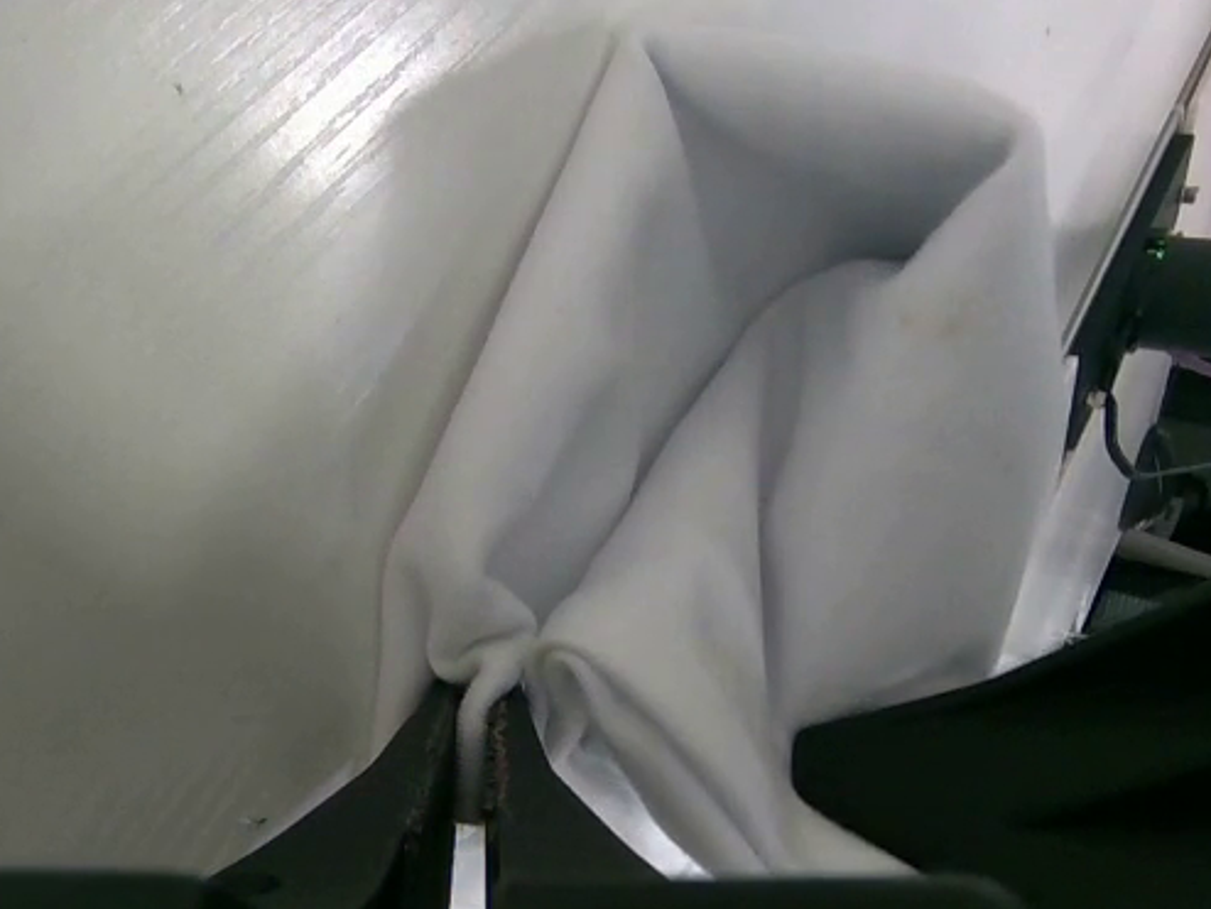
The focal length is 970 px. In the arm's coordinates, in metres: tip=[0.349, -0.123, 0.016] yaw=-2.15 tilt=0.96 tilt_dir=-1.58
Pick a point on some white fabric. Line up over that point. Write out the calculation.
White fabric: pixel (734, 496)
Spot straight below the gripper: (473, 697)
Offset right in the image ≈ 0.041 m
Offset up in the image ≈ 0.027 m
Image right, in the arm's axes = (cos(yaw), sin(yaw)) = (cos(-2.15), sin(-2.15)) = (-0.547, -0.837)
Image up, in the arm's axes = (-sin(yaw), cos(yaw)) = (0.837, -0.547)
Move = offset right × image right + offset up × image up = 0.041 × (-0.547, -0.837) + 0.027 × (0.837, -0.547) = (0.000, -0.049) m
Target = tip + move = (0.349, -0.123) + (0.000, -0.049) = (0.349, -0.172) m
Length of the move = √(0.000² + (-0.049)²) = 0.049 m
Lined up before the move (within 0.02 m)? 0.049 ≥ 0.02, so no
